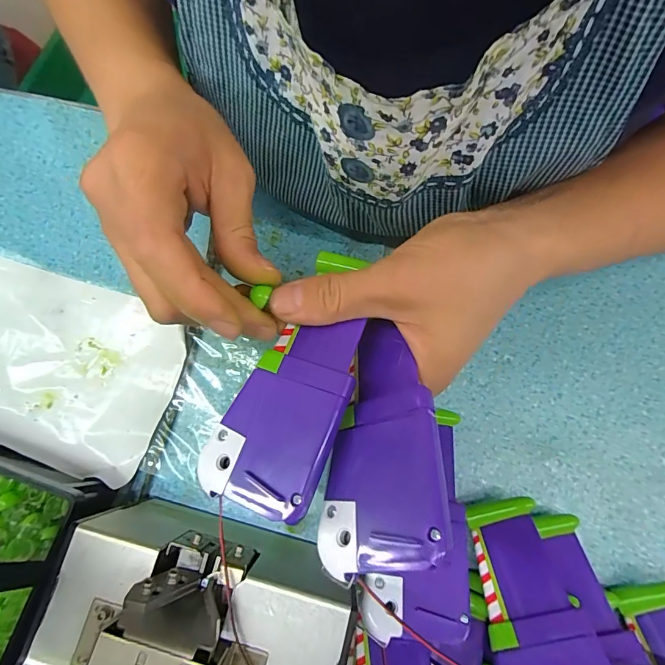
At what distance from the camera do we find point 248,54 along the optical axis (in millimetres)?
197

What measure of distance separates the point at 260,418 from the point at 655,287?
27.9cm

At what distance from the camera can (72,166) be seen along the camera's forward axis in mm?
309

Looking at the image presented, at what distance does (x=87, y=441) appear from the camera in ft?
0.839

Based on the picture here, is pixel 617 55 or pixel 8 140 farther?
pixel 8 140

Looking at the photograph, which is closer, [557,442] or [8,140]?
[557,442]

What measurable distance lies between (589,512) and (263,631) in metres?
0.199

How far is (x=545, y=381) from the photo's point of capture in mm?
264

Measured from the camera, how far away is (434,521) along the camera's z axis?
0.140m

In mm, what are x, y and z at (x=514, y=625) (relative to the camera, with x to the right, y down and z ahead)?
(86, 138, 193)

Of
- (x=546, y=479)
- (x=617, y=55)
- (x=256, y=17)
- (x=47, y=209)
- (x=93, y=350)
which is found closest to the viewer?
(x=617, y=55)

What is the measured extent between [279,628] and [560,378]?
215mm

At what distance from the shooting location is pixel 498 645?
190mm

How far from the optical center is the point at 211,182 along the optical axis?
0.583 ft

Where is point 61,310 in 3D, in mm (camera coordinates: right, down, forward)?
(-185, -15, 280)

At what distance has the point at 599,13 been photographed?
142 mm

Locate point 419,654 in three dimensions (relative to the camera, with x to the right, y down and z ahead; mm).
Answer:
(42, 156, 198)

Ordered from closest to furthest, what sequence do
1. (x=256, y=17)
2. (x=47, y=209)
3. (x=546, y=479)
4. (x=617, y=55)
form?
(x=617, y=55) → (x=256, y=17) → (x=546, y=479) → (x=47, y=209)

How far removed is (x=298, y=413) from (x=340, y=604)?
0.078 metres

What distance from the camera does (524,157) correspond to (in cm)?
20.0

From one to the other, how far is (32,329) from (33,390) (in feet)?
0.136

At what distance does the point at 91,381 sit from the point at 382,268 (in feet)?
0.698
